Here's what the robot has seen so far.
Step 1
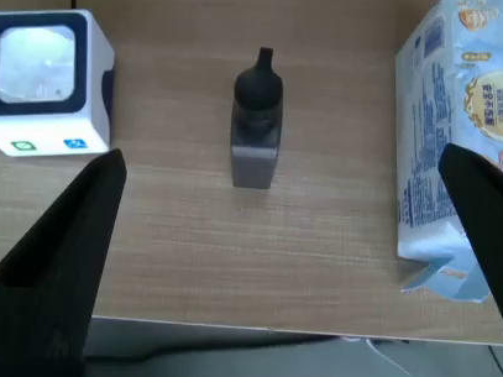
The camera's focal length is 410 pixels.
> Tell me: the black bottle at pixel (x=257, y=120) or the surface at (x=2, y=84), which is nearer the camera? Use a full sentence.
Comparing how far the black bottle at pixel (x=257, y=120) and the surface at (x=2, y=84) are from the camera, the nearer is the black bottle at pixel (x=257, y=120).
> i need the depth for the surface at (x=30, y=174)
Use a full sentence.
The distance from the camera to the surface at (x=30, y=174) is 373 mm.
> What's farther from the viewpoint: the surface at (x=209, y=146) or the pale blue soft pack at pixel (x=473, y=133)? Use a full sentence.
Comparing the pale blue soft pack at pixel (x=473, y=133) and the surface at (x=209, y=146), the more distant object is the surface at (x=209, y=146).
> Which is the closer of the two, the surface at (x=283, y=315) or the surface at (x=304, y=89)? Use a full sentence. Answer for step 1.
For the surface at (x=283, y=315) versus the surface at (x=304, y=89), closer to the camera is the surface at (x=283, y=315).
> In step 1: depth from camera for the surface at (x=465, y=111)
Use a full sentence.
Looking through the camera, the surface at (x=465, y=111) is about 287 mm away.
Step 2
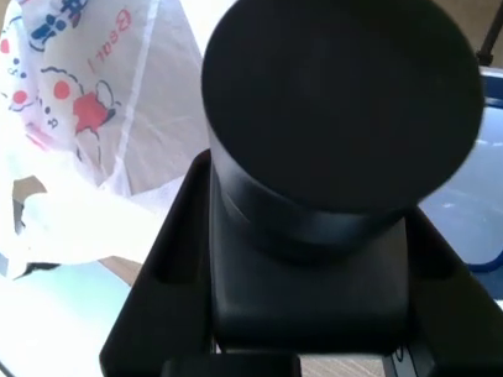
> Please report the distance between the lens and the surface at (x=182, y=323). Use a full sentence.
From where the picture was taken, the surface at (x=182, y=323) is about 74 mm away.
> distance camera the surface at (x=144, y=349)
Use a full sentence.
Measured from the camera, the surface at (x=144, y=349) is 70 mm away.
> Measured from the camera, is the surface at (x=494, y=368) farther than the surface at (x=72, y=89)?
No.
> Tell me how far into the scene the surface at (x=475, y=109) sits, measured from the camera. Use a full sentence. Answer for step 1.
From the lens, the surface at (x=475, y=109) is about 288 mm away.
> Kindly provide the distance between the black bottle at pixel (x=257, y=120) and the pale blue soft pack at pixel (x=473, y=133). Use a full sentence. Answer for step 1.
The pale blue soft pack at pixel (x=473, y=133) lies at a distance from the black bottle at pixel (x=257, y=120) of about 154 mm.
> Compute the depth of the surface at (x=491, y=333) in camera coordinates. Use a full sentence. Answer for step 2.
In camera coordinates, the surface at (x=491, y=333) has a depth of 73 mm.
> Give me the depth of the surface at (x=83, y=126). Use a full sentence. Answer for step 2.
The surface at (x=83, y=126) lies at roughly 387 mm from the camera.
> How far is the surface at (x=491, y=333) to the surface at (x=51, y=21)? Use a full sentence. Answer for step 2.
The vector from the surface at (x=491, y=333) to the surface at (x=51, y=21) has a length of 396 mm.
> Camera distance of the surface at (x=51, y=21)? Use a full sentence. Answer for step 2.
Seen from the camera, the surface at (x=51, y=21) lies at a depth of 352 mm.
